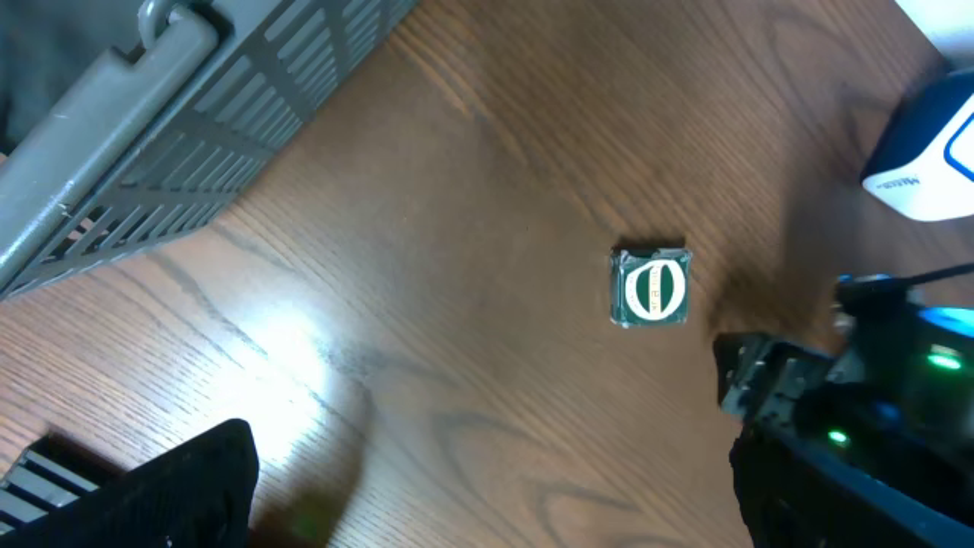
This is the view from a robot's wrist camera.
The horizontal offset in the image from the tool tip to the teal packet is 13 cm to the right.
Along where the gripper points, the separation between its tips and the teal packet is 30 cm.
